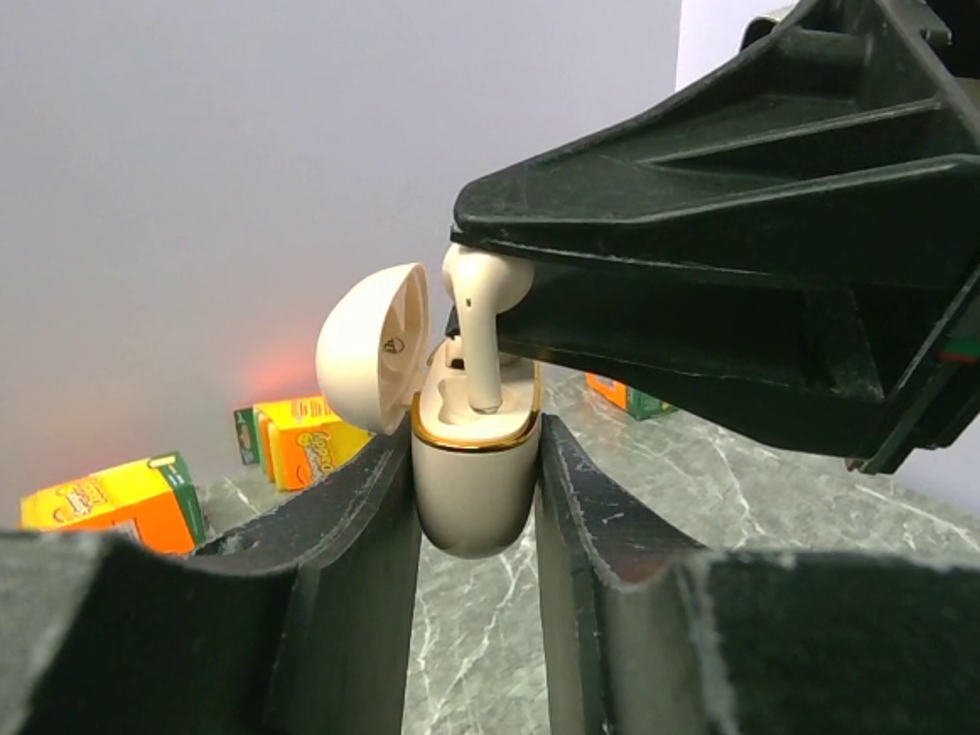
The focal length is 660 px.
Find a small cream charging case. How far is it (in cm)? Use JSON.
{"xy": [473, 461], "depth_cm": 10.7}
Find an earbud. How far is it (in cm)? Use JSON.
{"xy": [488, 284], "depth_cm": 10.9}
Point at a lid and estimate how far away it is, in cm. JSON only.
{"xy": [375, 334], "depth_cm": 11.0}
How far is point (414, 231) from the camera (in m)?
0.738
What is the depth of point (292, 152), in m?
0.641
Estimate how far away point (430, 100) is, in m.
0.698
